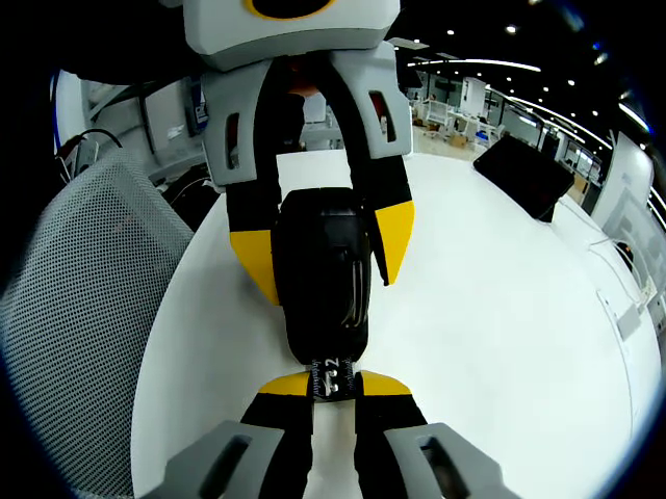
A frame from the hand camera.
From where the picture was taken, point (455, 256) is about 8.0 in away.
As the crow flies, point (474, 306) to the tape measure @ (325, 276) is 5.7 in.
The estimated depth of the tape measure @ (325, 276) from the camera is 3.6 in.
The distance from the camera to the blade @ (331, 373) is 4.4 in.
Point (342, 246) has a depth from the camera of 3.5 in.
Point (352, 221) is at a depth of 3.7 in.
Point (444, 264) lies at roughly 7.6 in from the camera.
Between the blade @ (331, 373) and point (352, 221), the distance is 3.2 in.
